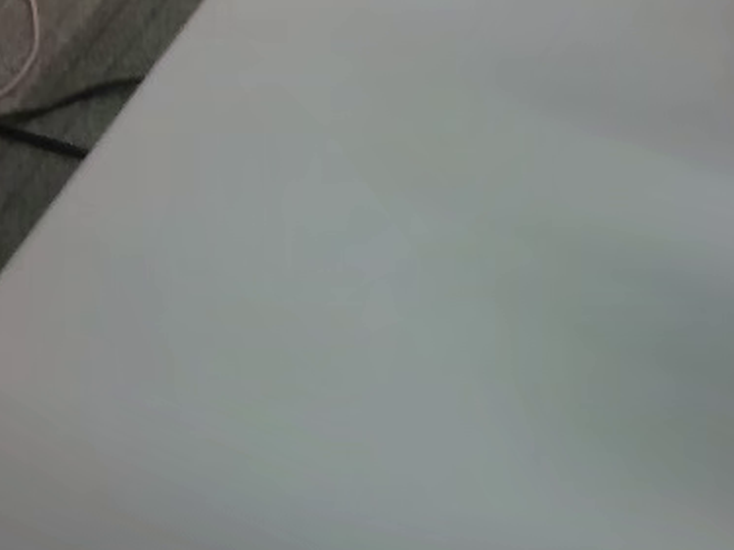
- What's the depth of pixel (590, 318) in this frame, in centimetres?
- roughly 25.4 centimeters
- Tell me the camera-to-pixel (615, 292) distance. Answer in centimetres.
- roughly 25.9 centimeters
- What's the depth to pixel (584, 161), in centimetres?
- roughly 28.2 centimeters
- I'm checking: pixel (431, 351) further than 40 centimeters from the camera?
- no
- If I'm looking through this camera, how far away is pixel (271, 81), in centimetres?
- roughly 28.8 centimeters
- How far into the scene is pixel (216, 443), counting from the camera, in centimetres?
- roughly 22.9 centimeters
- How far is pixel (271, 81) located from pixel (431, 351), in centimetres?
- roughly 8.3 centimeters
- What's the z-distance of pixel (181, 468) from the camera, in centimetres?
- roughly 22.5 centimeters
